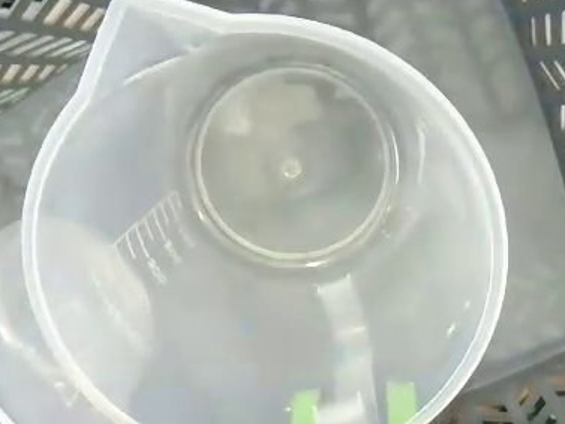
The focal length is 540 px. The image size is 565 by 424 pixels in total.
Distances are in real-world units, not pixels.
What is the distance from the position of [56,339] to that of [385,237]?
131mm

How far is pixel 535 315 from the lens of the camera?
216 millimetres

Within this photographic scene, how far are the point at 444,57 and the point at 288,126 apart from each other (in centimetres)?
6.4

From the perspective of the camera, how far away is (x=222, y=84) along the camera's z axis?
193mm

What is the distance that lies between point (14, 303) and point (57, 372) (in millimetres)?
25

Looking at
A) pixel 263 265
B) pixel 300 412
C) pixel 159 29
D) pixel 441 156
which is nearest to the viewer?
pixel 159 29

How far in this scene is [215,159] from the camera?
0.208 metres

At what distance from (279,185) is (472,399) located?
0.128 m

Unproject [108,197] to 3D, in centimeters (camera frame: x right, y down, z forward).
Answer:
(-4.3, -0.4, 12.9)

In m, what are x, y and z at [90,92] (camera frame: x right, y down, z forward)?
(-0.034, -0.022, 0.092)

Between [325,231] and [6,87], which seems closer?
[6,87]

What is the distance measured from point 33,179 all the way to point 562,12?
154mm

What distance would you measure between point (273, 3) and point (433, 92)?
0.124 meters

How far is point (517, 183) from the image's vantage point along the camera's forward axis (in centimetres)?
20.3

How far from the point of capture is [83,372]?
10.7 cm

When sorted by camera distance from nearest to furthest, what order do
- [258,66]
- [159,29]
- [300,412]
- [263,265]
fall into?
1. [159,29]
2. [300,412]
3. [258,66]
4. [263,265]

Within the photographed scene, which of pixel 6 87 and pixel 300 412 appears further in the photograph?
pixel 6 87

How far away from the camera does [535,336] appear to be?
21.9 centimetres

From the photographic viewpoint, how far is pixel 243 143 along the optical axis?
20.5 cm

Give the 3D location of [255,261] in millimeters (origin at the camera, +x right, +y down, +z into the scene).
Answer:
(-11, 19, 215)

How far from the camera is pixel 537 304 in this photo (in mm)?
215

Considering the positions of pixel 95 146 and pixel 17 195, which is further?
pixel 17 195

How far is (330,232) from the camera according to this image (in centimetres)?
21.1
